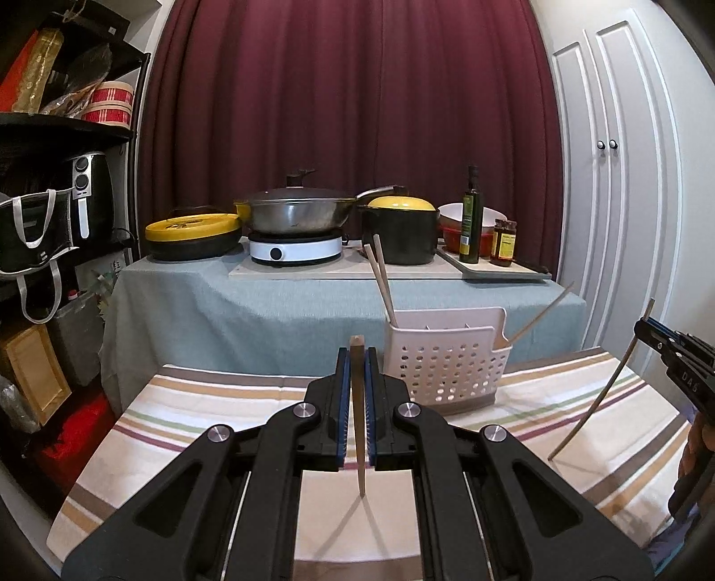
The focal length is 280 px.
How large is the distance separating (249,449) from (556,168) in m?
1.25

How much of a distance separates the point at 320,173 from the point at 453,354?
2.897 ft

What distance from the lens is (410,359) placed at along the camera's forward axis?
0.34m

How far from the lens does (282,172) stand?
3.243 feet

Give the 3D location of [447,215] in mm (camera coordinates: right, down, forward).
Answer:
(284, -232, 818)

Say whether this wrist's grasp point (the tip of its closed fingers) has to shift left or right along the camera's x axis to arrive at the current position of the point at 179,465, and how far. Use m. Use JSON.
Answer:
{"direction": "left", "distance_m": 0.044}

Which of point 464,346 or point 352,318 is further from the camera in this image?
point 352,318

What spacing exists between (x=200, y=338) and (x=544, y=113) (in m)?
1.40

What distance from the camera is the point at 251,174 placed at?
3.114 ft

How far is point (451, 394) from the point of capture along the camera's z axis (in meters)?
0.36

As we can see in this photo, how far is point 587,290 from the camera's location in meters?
0.86

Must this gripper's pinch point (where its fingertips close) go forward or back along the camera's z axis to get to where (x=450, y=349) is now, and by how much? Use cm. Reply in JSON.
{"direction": "forward", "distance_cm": 20.6}

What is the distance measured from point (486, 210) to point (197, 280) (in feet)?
3.06

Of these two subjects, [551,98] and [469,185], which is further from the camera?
[551,98]

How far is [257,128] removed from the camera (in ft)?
2.92

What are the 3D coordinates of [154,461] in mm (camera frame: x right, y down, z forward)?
(-269, 227, 233)

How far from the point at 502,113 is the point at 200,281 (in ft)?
4.16

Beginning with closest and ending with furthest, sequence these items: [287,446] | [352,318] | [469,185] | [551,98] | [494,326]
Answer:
1. [287,446]
2. [494,326]
3. [352,318]
4. [469,185]
5. [551,98]

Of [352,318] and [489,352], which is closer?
[489,352]

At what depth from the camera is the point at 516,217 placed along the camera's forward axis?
101.1cm

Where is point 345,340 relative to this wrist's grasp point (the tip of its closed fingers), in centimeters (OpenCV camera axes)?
(-2.6, 7.3, 44.1)

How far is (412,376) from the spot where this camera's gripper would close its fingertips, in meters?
0.24

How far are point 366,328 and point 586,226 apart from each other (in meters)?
1.03

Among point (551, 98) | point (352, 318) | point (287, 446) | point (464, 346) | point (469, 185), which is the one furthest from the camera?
point (551, 98)

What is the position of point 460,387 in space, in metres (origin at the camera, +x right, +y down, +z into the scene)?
(0.147, 0.142, 0.359)

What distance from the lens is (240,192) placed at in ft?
3.12

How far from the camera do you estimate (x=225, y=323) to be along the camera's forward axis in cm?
55.3
